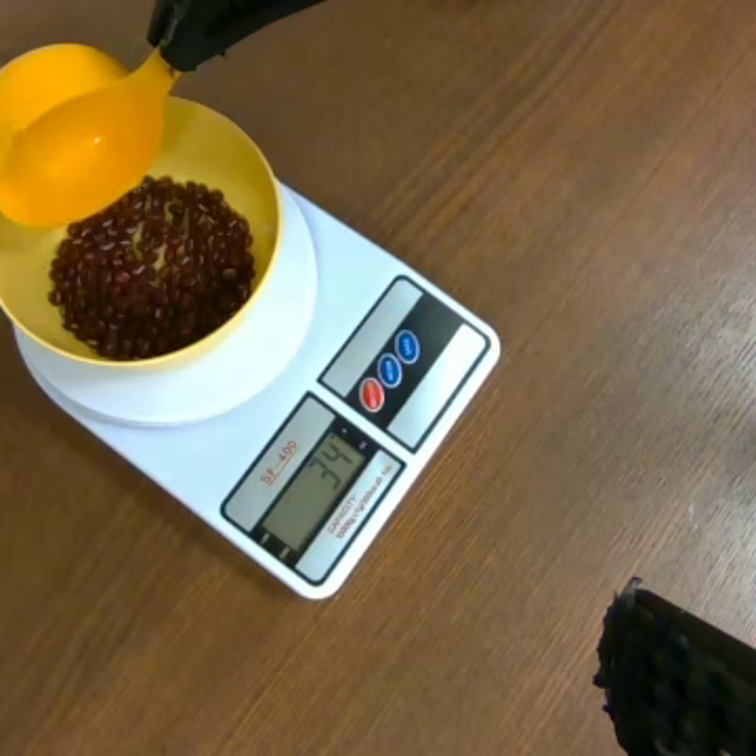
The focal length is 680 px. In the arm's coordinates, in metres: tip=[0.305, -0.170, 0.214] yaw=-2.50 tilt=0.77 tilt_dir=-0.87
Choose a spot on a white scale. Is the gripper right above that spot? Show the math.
White scale: pixel (288, 431)
Where the gripper would land: (318, 606)
Offset right in the picture ~ -0.014 m
Offset up in the picture ~ 0.075 m
Picture right, in the arm's axes = (cos(yaw), sin(yaw)) = (cos(-2.50), sin(-2.50)) = (-0.801, -0.598)
Picture up, in the arm's axes = (-sin(yaw), cos(yaw)) = (0.598, -0.801)
Move = offset right * picture right + offset up * picture up = -0.014 * (-0.801, -0.598) + 0.075 * (0.598, -0.801) = (0.056, -0.052) m
Target = tip + move = (0.305, -0.170) + (0.056, -0.052) = (0.361, -0.222) m
Distance to move = sqrt(0.056**2 + (-0.052)**2) = 0.076 m
Lined up (within 0.02 m)? 0.076 >= 0.02, so no
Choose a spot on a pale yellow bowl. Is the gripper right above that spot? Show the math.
Pale yellow bowl: pixel (208, 154)
Where the gripper would land: (318, 606)
Offset right in the picture ~ -0.048 m
Offset up in the picture ~ 0.190 m
Picture right, in the arm's axes = (cos(yaw), sin(yaw)) = (cos(-2.50), sin(-2.50)) = (-0.801, -0.598)
Picture up, in the arm's axes = (-sin(yaw), cos(yaw)) = (0.598, -0.801)
Move = offset right * picture right + offset up * picture up = -0.048 * (-0.801, -0.598) + 0.190 * (0.598, -0.801) = (0.152, -0.123) m
Target = tip + move = (0.305, -0.170) + (0.152, -0.123) = (0.457, -0.293) m
Distance to move = sqrt(0.152**2 + (-0.123)**2) = 0.196 m
Lined up (within 0.02 m)? 0.196 >= 0.02, so no
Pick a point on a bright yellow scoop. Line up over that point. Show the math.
Bright yellow scoop: pixel (66, 118)
Where the gripper would land: (318, 606)
Offset right in the picture ~ -0.083 m
Offset up in the picture ~ 0.156 m
Picture right, in the arm's axes = (cos(yaw), sin(yaw)) = (cos(-2.50), sin(-2.50)) = (-0.801, -0.598)
Picture up, in the arm's axes = (-sin(yaw), cos(yaw)) = (0.598, -0.801)
Move = offset right * picture right + offset up * picture up = -0.083 * (-0.801, -0.598) + 0.156 * (0.598, -0.801) = (0.160, -0.075) m
Target = tip + move = (0.305, -0.170) + (0.160, -0.075) = (0.465, -0.245) m
Distance to move = sqrt(0.160**2 + (-0.075)**2) = 0.177 m
Lined up before moving (within 0.02 m)? 0.177 >= 0.02, so no
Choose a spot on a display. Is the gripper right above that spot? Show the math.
Display: pixel (330, 469)
Where the gripper would land: (318, 606)
Offset right in the picture ~ 0.006 m
Offset up in the picture ~ 0.059 m
Picture right, in the arm's axes = (cos(yaw), sin(yaw)) = (cos(-2.50), sin(-2.50)) = (-0.801, -0.598)
Picture up, in the arm's axes = (-sin(yaw), cos(yaw)) = (0.598, -0.801)
Move = offset right * picture right + offset up * picture up = 0.006 * (-0.801, -0.598) + 0.059 * (0.598, -0.801) = (0.030, -0.051) m
Target = tip + move = (0.305, -0.170) + (0.030, -0.051) = (0.335, -0.221) m
Distance to move = sqrt(0.030**2 + (-0.051)**2) = 0.059 m
Lined up (within 0.02 m)? 0.059 >= 0.02, so no
